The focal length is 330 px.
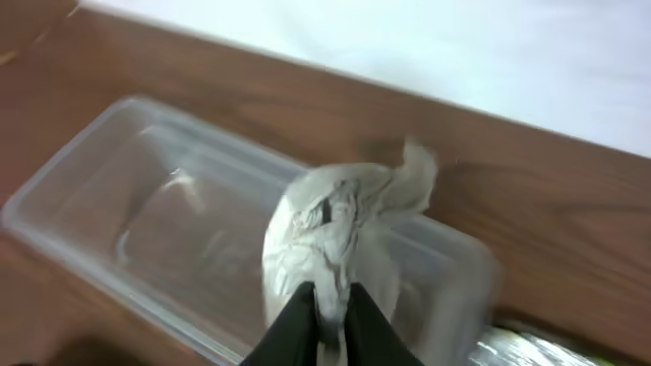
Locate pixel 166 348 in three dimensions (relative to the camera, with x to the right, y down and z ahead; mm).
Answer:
(-134, 137, 272)

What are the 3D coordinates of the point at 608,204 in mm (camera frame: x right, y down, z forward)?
(284, 21, 330)

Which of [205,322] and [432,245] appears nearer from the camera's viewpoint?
[432,245]

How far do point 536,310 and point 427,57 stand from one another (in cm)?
26.7

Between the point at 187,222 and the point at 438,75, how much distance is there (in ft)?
1.022

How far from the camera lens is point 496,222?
32.5 cm

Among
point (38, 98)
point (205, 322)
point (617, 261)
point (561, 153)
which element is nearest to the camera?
point (205, 322)

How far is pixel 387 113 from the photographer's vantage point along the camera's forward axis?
0.398 m

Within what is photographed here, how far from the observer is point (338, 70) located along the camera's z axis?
42.1cm

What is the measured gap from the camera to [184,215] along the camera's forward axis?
0.334m

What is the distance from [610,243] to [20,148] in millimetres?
641

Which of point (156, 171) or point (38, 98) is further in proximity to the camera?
point (38, 98)

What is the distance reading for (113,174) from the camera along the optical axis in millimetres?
291

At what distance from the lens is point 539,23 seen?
0.930ft

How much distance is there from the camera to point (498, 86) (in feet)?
1.149

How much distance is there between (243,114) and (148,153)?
0.126 metres

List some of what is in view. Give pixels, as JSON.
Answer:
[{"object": "clear tub", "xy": [132, 234]}, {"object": "crumpled white tissue", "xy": [341, 220]}]

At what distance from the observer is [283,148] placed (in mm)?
376
